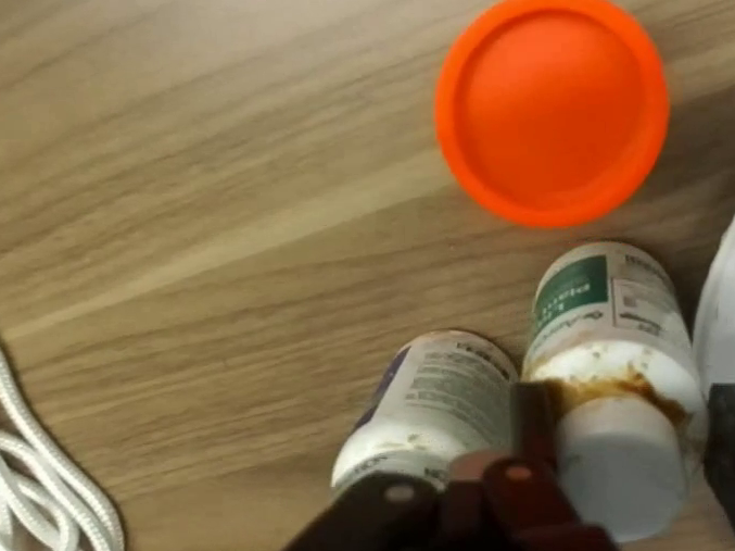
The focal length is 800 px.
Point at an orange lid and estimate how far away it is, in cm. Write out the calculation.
Location: (553, 108)
Edges: (437, 130), (665, 85)
Span in pixels = √((665 - 437)² + (130 - 85)²) = 232 px
Real span ≈ 5.0 cm
Depth = focal length × real span / span in pixels = 800 × 5.0 / 232 = 17.2 cm
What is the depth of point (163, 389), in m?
0.29
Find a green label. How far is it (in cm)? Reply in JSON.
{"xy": [577, 287], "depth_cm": 19.8}
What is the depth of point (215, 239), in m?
0.26
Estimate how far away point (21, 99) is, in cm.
24.8
